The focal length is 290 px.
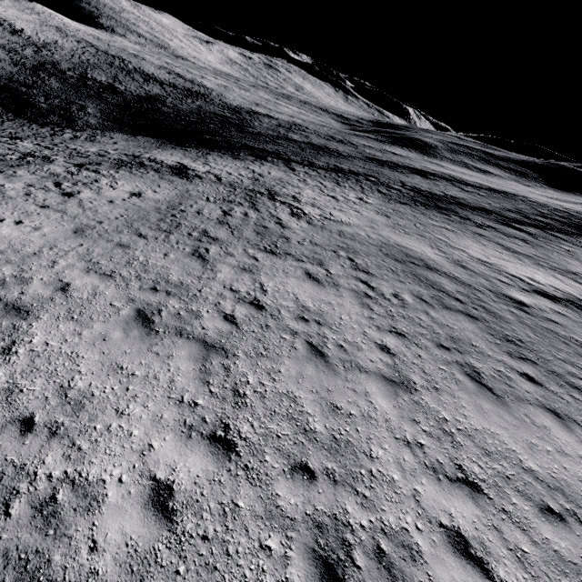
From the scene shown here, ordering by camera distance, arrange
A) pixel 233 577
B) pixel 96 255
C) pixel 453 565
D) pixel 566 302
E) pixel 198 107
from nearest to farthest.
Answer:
pixel 233 577, pixel 453 565, pixel 96 255, pixel 566 302, pixel 198 107

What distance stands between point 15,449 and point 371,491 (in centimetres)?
500

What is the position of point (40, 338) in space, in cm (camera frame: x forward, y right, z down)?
(558, -481, 92)

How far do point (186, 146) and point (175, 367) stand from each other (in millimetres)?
40666

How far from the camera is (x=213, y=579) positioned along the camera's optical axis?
10.5ft

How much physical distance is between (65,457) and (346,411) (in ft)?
14.6

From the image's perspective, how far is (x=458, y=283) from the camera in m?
13.3

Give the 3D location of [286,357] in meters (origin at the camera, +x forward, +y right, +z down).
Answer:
(6.59, -0.09, 1.51)

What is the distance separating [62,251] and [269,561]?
9.41m

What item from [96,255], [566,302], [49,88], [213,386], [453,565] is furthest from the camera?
[49,88]

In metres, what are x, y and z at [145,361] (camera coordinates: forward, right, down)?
(5.65, -2.84, 1.37)

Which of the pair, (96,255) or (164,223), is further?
(164,223)

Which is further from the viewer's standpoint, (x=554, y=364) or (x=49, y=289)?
(x=554, y=364)

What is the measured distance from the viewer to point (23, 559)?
3033mm

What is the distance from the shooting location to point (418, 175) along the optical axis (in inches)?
1658

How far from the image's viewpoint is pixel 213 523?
3.65 meters

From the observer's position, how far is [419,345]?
820 centimetres

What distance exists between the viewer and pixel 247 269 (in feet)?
33.1

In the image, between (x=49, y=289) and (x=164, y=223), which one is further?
(x=164, y=223)

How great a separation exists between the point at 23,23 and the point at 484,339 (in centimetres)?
12157

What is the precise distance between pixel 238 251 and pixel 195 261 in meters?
2.00

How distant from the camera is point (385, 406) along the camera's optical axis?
5.95 metres

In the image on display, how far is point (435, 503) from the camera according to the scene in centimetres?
447
